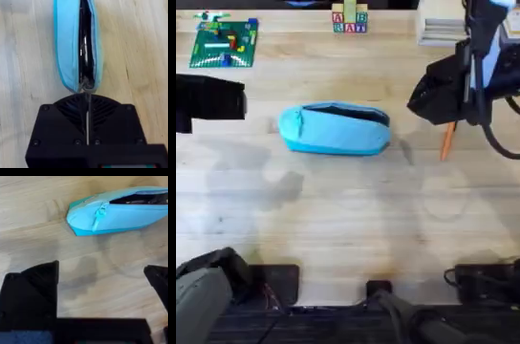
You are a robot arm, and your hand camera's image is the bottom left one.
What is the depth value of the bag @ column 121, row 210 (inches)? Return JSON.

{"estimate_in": 14.1}

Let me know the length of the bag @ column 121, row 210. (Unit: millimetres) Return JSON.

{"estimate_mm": 219}

